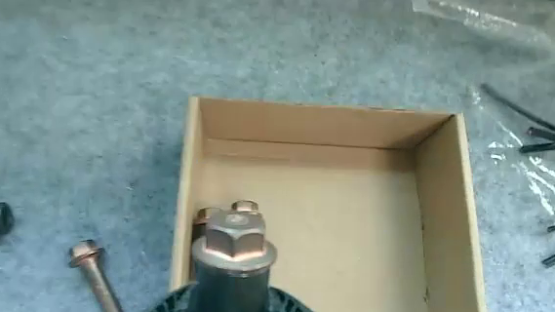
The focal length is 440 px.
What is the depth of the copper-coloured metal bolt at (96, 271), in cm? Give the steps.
True size: about 4.4 cm
Edges: (77, 243), (122, 311)
Size in pixels = sqrt((122 - 77)^2 + (311 - 243)^2) = 82 px
Distance = focal length * true size / size in pixels = 440 * 4.4 / 82 = 23.6 cm
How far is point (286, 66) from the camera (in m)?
0.303
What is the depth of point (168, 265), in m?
0.257
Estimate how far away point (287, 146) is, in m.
0.284
